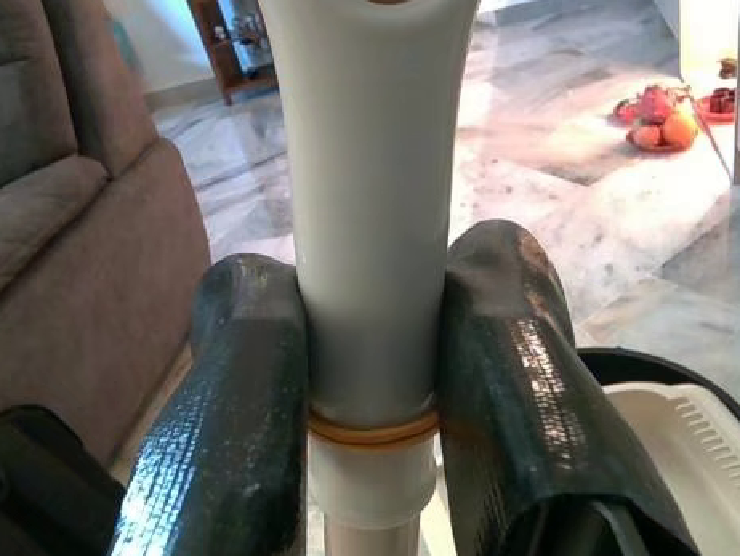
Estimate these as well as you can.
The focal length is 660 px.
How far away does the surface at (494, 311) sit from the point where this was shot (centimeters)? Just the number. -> 8.0
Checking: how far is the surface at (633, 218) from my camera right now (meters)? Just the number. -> 1.412
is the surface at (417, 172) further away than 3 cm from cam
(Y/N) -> Y.
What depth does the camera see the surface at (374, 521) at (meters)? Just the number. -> 0.108
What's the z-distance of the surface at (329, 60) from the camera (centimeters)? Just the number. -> 6.7
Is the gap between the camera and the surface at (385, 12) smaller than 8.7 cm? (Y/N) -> Y.
